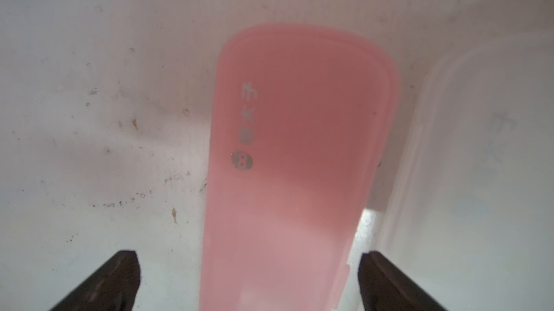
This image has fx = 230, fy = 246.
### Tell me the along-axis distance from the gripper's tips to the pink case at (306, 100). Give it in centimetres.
4.1 centimetres.

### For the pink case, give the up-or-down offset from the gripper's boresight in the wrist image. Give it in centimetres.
Up by 5.2 centimetres.

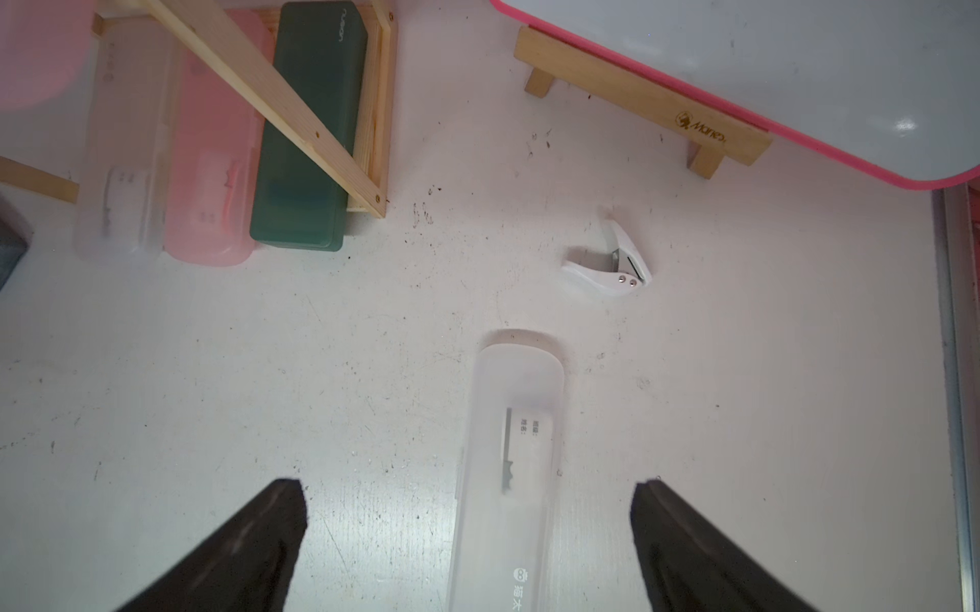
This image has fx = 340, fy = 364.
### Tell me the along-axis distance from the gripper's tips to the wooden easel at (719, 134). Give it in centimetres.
20.6 centimetres.

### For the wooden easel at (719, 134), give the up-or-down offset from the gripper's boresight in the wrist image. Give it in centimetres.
Up by 8.0 centimetres.

